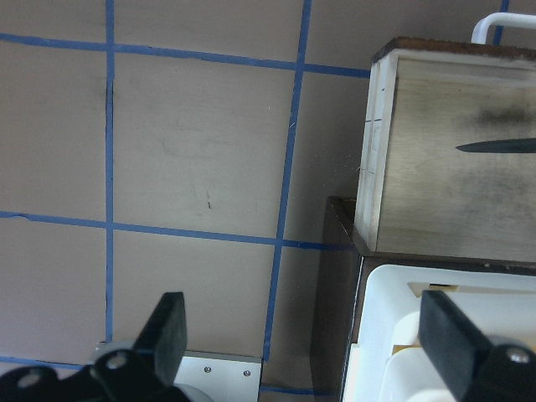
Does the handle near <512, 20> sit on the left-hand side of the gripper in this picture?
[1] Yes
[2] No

2

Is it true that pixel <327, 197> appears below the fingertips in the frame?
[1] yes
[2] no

2

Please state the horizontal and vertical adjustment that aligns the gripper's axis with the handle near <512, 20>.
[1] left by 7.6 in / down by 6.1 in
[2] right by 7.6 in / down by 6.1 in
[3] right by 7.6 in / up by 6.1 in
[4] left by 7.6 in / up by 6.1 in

3

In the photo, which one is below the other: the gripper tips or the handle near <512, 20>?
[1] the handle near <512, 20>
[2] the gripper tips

2

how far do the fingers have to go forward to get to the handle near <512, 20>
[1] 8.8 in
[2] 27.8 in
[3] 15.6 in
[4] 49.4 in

1

